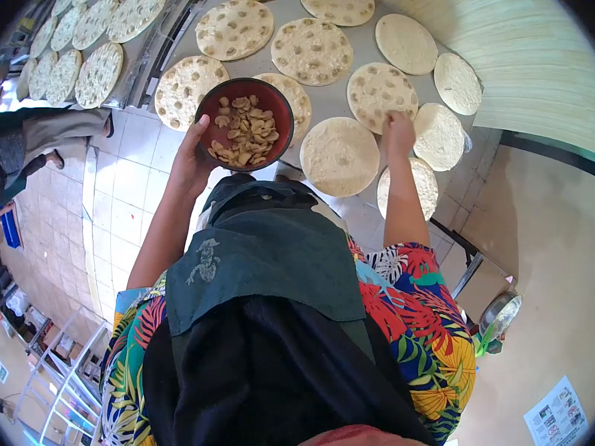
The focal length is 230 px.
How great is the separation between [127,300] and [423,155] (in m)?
0.737

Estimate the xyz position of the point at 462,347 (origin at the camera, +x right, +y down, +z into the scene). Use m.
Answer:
(0.149, 0.109, 0.142)

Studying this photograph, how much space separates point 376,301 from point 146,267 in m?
0.316

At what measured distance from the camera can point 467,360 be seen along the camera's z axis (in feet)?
0.431

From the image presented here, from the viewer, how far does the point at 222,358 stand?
135mm

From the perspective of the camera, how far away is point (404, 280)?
27.7 cm

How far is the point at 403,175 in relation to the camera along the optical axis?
417 mm

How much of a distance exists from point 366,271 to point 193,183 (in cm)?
26.1

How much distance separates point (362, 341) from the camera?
156 mm

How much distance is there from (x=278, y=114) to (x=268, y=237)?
0.719 ft

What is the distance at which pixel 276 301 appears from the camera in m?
0.166

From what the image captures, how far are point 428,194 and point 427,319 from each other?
0.504m

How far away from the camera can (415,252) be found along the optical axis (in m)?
0.307

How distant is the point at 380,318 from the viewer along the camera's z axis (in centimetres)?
17.9

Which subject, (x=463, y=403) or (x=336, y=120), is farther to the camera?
(x=336, y=120)

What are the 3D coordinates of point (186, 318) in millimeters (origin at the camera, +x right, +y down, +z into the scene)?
(-96, 81, 168)

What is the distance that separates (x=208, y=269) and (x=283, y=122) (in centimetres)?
24.9

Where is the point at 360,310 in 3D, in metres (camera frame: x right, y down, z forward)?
(0.055, 0.076, 0.184)

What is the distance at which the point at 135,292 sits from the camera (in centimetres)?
26.4
